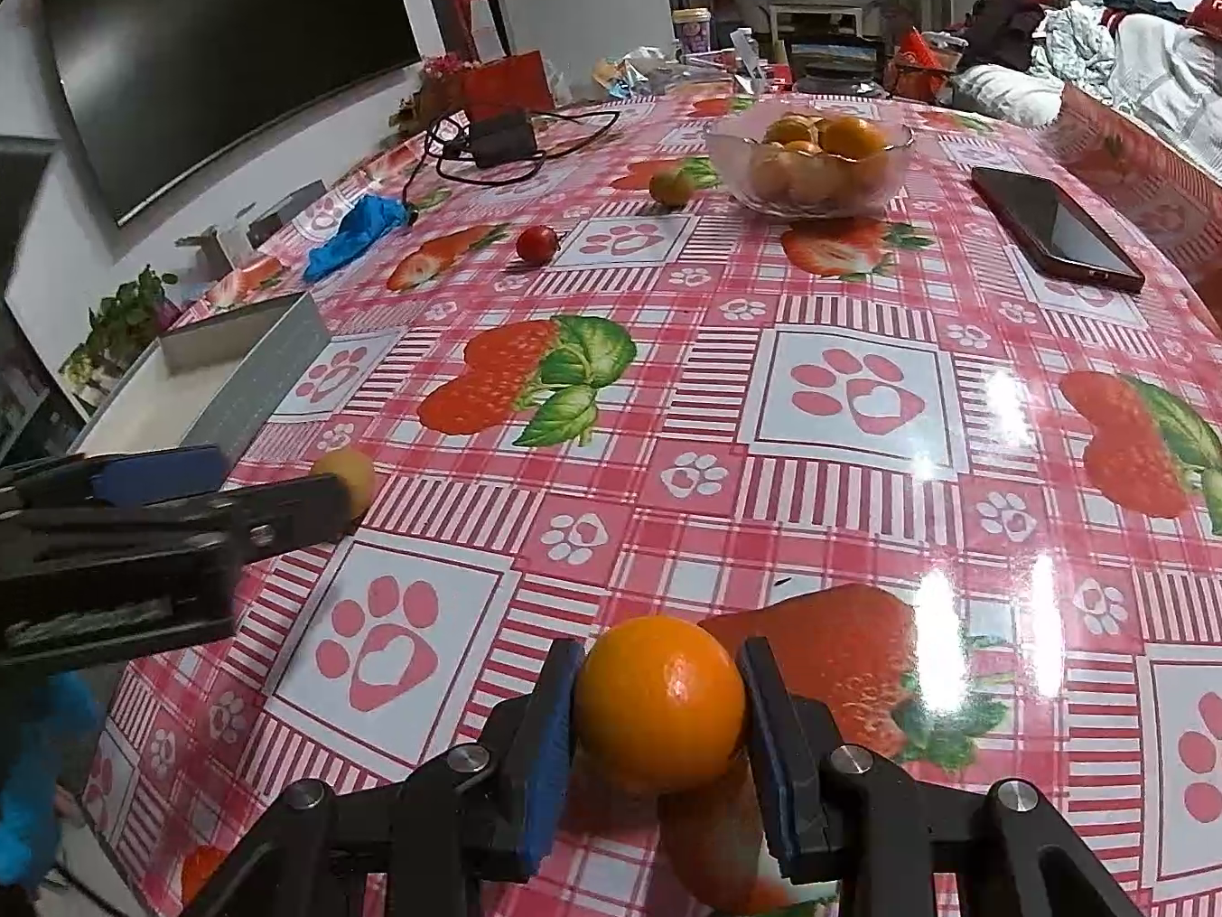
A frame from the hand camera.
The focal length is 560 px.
Operator: A robot reported the large orange at (657, 689) as the more distant object compared with the cherry tomato at (536, 245). Was that report accurate?
Robot: no
Operator: If this were one lens of a stereo pair, which would show the smaller disparity between left and right images: the large orange at (657, 689) or the dark phone?
Robot: the dark phone
Operator: Right or left: which direction should I push the dark phone to widen its gap from the photo's centre line?
Robot: right
Operator: Printed on a clear overhead transparency and flipped over, which side of the large orange at (657, 689) would the dark phone show up on, left or right?
Robot: left
